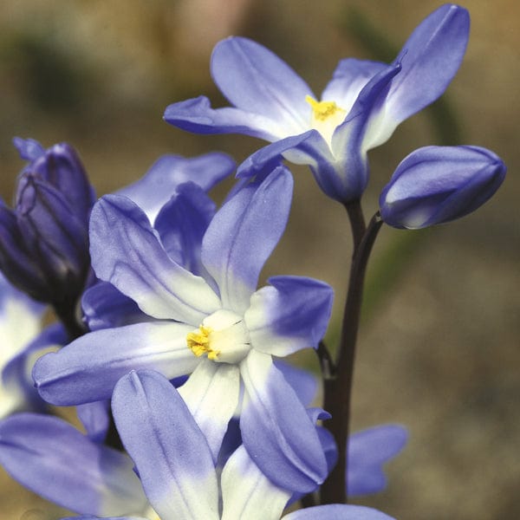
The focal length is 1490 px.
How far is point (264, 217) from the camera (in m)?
0.160
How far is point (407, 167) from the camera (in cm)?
16.1
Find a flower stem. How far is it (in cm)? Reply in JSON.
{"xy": [347, 354], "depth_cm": 17.2}
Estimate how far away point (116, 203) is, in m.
0.162
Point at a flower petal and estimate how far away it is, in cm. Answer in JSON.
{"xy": [111, 361], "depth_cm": 16.5}
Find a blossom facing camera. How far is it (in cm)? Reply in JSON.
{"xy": [333, 111], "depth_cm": 18.1}
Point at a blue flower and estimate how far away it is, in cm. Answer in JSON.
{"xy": [204, 326], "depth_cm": 17.1}
